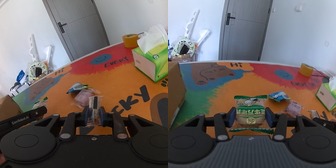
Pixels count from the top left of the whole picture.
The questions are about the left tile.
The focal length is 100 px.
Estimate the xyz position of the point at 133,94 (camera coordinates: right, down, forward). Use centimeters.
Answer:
(10.7, 2.3, 19.3)

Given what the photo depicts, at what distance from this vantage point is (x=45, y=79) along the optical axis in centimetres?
48.3

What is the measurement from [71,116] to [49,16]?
1903 mm

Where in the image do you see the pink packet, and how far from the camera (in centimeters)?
[83, 98], 21.3 centimeters

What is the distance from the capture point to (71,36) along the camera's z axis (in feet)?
5.397

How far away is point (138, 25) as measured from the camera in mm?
707

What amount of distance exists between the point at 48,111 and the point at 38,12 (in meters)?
1.887

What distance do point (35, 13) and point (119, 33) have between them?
5.121 feet

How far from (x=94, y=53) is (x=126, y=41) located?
0.173m

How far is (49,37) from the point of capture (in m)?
1.578

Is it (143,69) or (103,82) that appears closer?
(143,69)

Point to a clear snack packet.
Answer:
[95, 108]

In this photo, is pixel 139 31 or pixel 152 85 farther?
pixel 139 31

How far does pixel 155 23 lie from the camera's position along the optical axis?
47.8 cm

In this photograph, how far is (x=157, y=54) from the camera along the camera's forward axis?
160mm

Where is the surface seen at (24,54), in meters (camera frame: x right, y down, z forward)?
(-1.231, -0.597, 1.632)

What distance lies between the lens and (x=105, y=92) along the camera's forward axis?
0.235m

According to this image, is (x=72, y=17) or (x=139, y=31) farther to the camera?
(x=72, y=17)

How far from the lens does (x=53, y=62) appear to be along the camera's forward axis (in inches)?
72.72
